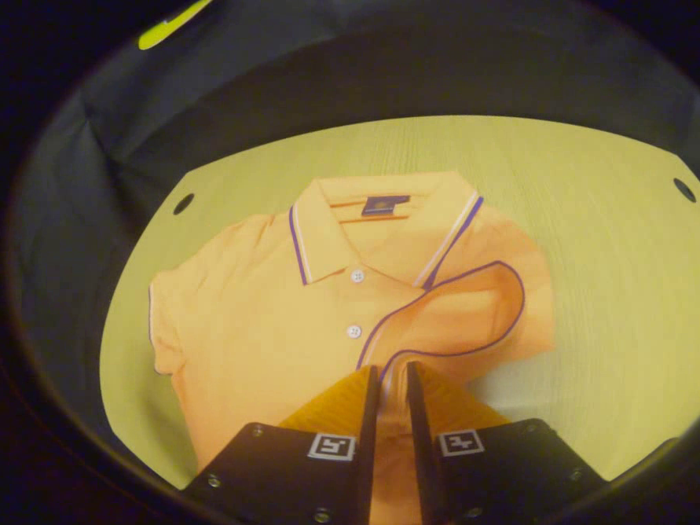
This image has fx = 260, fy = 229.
> Need depth of pixel (386, 229) from the camera.
A. 0.132 m
B. 0.211 m
B. 0.211 m
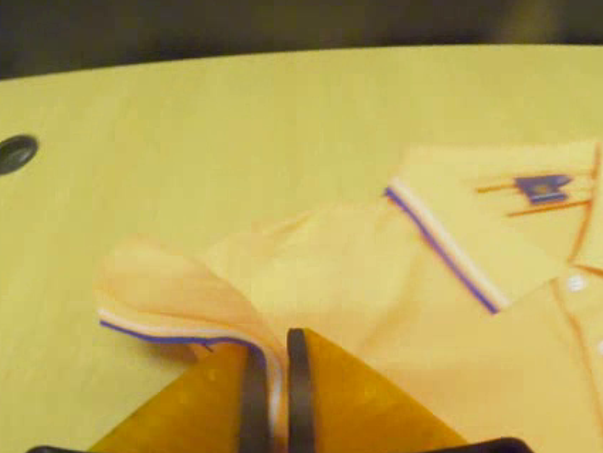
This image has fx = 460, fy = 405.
> Need depth of pixel (400, 266) from the camera.
A. 0.254 m
B. 0.527 m
A. 0.254 m
